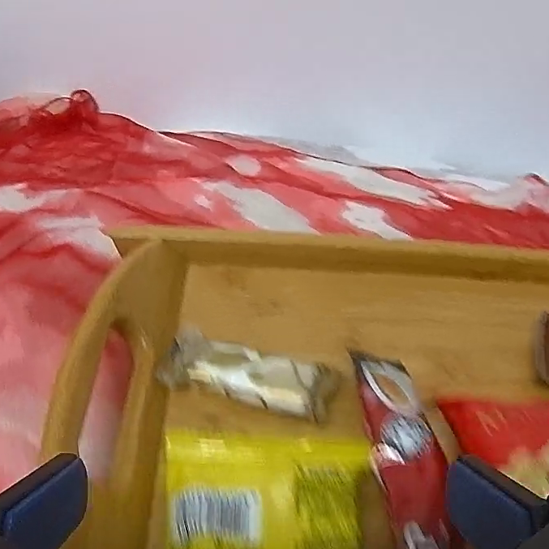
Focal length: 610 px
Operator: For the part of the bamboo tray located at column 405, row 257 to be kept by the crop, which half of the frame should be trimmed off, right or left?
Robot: Left.
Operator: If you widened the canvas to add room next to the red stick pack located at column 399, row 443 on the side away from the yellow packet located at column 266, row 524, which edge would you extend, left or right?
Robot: Right.
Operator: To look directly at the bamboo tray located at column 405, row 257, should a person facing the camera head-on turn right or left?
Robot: Left.
